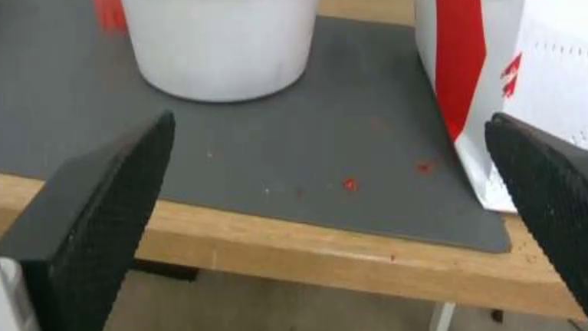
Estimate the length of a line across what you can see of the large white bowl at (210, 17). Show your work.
Physical size ≈ 18.3 cm
Opposite edges: (125, 17), (315, 17)
Size in the image = 315 - 125 = 190 px
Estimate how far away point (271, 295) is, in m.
1.140
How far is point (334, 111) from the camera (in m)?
0.369
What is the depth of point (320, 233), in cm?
24.4
